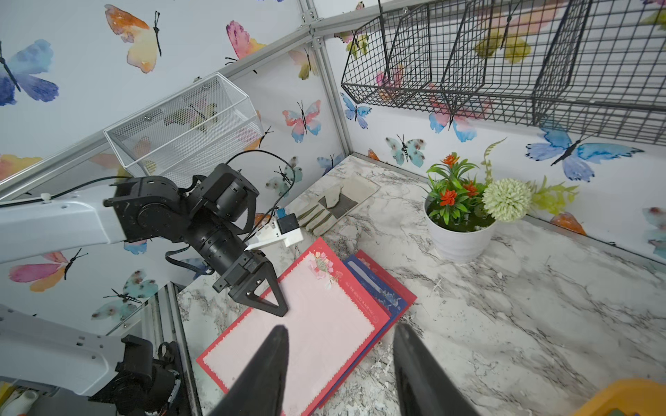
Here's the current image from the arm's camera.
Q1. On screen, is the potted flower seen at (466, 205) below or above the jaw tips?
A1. above

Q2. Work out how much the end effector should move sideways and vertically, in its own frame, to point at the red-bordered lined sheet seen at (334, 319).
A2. 0.1 inches to the left, 8.1 inches down

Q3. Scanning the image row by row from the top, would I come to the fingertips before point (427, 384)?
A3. yes

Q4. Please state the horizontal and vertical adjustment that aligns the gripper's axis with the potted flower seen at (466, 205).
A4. 8.7 inches to the right, 3.5 inches down

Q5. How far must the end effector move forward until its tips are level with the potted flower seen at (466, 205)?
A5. 11.6 inches

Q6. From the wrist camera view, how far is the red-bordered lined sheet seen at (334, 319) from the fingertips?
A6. 10.6 inches

